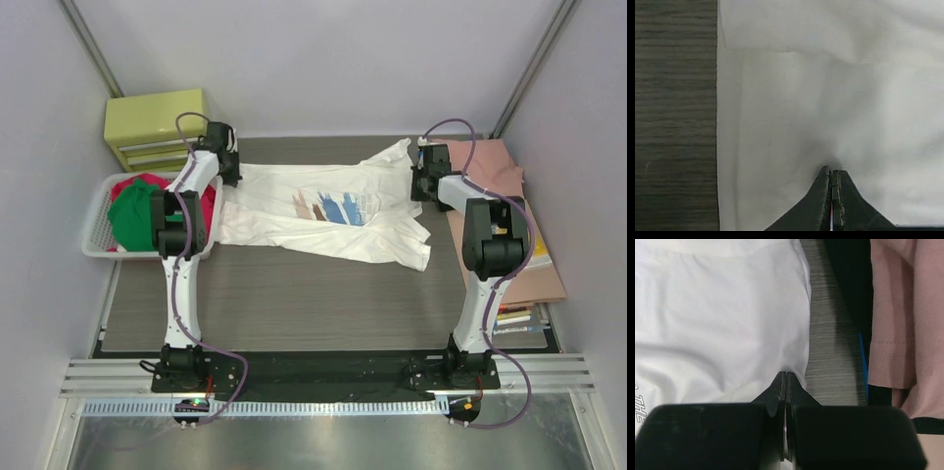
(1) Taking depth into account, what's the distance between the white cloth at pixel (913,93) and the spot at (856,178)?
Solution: Approx. 4.3 cm
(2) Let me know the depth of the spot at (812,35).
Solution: Approx. 12.9 cm
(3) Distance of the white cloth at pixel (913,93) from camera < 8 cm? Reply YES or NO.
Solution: NO
